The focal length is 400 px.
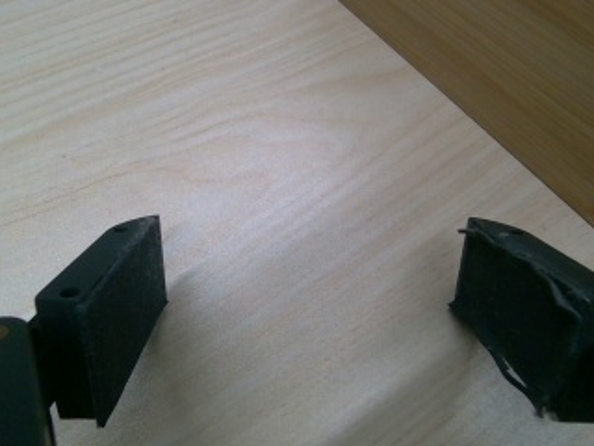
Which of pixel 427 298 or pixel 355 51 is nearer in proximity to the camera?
pixel 427 298

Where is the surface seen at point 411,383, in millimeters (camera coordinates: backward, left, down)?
(-94, -26, 37)

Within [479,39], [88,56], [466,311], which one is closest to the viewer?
[466,311]

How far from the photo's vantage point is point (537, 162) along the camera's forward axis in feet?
0.397

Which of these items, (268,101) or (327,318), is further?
(268,101)

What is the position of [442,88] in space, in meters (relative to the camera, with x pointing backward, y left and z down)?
(-0.138, -0.049, -0.046)

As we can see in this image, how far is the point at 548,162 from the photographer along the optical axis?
0.387ft

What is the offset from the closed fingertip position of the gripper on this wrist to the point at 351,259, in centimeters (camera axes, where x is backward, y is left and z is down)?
(0.5, -1.0, 0.2)

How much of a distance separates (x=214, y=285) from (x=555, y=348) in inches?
2.90

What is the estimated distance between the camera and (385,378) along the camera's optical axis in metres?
0.095

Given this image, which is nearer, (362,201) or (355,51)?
(362,201)

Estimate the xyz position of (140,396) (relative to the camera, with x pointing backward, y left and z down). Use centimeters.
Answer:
(-9.0, 3.6, 4.0)

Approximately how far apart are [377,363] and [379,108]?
0.082 metres

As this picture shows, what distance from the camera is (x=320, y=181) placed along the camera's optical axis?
0.121 meters

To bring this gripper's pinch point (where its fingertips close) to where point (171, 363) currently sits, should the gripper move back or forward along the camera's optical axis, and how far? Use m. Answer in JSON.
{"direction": "back", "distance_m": 0.020}

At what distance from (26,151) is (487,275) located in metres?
0.135

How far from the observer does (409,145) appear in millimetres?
128

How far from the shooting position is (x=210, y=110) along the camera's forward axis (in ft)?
0.438

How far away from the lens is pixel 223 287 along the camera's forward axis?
10.4 centimetres

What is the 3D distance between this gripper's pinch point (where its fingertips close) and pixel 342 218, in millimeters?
12

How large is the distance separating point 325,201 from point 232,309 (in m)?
0.041

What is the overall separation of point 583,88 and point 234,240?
9.5cm

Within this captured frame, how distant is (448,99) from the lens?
0.455 feet

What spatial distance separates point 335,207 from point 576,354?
6.7 centimetres

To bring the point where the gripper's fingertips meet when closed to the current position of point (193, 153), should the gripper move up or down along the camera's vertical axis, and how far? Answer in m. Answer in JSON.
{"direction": "up", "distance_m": 0.029}

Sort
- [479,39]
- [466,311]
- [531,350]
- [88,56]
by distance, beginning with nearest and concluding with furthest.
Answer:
1. [531,350]
2. [466,311]
3. [479,39]
4. [88,56]

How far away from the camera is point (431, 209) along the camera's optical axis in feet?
0.385
